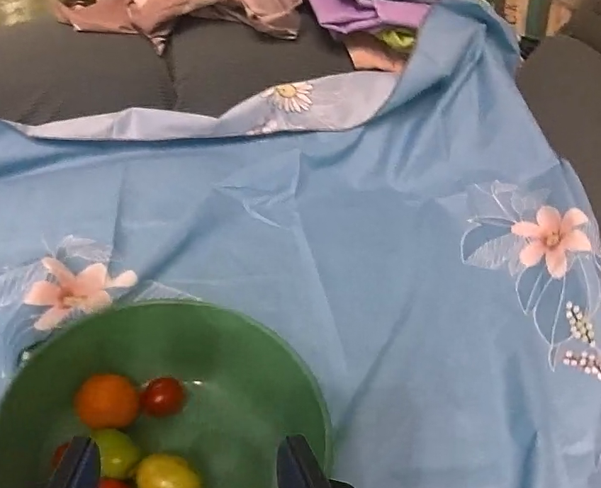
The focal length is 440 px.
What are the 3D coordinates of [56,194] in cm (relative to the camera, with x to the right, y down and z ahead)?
(-30.8, -7.6, 50.1)

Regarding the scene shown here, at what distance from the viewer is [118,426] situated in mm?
265

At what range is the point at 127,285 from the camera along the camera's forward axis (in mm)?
358

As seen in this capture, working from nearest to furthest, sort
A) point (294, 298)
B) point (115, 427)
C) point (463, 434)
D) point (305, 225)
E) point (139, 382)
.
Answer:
point (115, 427) < point (139, 382) < point (463, 434) < point (294, 298) < point (305, 225)

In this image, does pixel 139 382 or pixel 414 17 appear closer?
pixel 139 382

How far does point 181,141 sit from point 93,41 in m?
0.21

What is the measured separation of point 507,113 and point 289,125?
0.33m

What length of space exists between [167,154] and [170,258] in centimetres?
23.1

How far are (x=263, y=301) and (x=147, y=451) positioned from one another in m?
0.18

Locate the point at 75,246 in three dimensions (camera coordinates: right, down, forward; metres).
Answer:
(-0.234, -0.003, 0.416)

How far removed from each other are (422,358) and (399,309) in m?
0.06

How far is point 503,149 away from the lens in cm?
58.7

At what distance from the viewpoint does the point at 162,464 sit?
0.776 ft

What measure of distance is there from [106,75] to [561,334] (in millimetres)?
671

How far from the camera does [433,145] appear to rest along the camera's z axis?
24.11 inches

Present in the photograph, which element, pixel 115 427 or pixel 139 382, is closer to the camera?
pixel 115 427

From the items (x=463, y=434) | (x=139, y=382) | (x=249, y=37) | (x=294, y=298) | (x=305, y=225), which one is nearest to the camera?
(x=139, y=382)

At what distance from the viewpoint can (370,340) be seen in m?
0.39

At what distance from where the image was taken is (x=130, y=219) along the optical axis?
46.4cm

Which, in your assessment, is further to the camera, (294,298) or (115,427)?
(294,298)

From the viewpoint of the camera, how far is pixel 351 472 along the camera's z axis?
289 mm

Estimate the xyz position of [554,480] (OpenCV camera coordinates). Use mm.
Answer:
(228, 175, 284)

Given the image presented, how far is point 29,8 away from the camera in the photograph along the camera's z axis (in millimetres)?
773
